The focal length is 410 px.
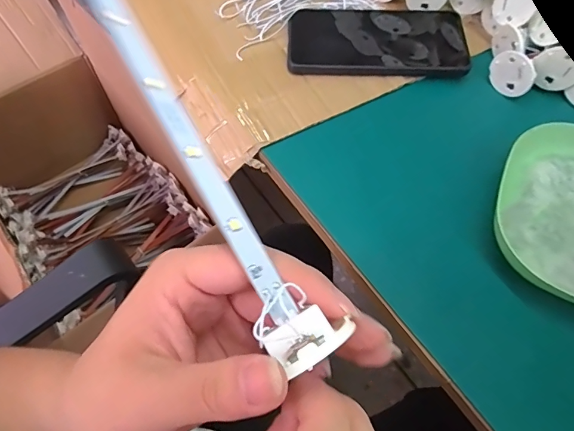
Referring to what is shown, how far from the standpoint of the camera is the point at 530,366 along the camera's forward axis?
0.886 feet

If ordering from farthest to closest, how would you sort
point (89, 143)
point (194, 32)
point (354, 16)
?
point (89, 143) → point (354, 16) → point (194, 32)

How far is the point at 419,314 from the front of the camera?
0.314m

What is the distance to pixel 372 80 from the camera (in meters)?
0.368

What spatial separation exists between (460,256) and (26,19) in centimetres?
107.9

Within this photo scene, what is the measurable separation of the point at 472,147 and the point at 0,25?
1.066m

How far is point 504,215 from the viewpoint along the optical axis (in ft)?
1.016

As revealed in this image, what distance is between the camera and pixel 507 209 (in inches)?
12.26

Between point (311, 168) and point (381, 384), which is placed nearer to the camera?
point (311, 168)

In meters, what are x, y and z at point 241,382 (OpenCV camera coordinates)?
(-0.014, 0.052, 0.128)

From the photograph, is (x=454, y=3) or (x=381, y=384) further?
(x=381, y=384)

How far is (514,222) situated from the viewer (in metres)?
0.306

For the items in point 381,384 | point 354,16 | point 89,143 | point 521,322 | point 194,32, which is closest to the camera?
point 521,322

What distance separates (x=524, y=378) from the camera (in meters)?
0.269

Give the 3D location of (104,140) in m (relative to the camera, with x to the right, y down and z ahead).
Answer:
(-0.522, -0.214, 1.171)

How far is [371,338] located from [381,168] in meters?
0.222

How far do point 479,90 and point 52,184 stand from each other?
3.655 ft

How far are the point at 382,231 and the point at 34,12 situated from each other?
1.012 meters

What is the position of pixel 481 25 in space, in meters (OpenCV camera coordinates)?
(0.194, -0.190, 0.408)

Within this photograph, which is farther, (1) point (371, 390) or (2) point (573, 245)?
(1) point (371, 390)

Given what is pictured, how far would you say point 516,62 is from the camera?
34.6 centimetres

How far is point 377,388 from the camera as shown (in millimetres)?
941

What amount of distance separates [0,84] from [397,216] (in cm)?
100.4
